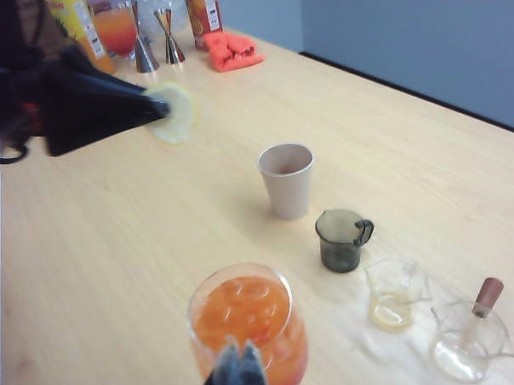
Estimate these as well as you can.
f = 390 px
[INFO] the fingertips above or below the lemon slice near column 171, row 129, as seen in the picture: below
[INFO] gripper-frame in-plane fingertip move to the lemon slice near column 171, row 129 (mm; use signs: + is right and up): [-76, -25]
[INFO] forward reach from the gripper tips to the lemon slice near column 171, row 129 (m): 0.216
